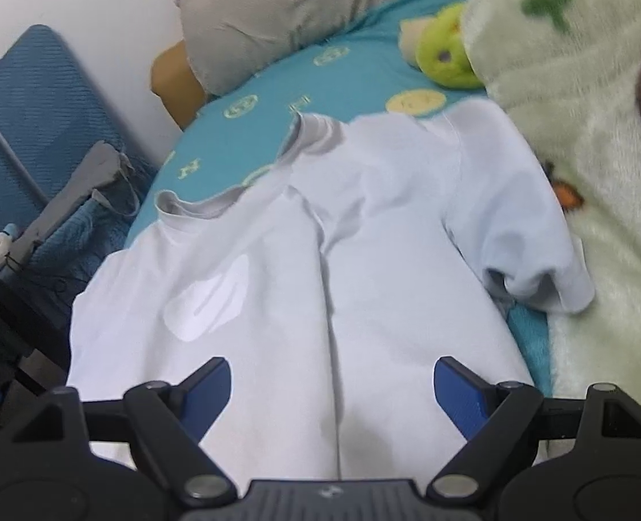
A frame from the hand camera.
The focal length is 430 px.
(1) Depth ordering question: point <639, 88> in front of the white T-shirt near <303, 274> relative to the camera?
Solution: yes
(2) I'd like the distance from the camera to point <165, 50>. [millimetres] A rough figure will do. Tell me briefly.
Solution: Looks like 1036 millimeters.
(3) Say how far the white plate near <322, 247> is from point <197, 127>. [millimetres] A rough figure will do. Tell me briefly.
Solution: I can't spot any white plate.
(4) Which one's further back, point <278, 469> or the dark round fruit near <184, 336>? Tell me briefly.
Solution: I'd need a view that shows the dark round fruit, and this one doesn't.
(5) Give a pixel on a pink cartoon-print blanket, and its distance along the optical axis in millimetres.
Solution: I can't find the pink cartoon-print blanket in this picture.
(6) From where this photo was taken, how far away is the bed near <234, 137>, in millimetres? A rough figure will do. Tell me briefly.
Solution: Roughly 662 millimeters.
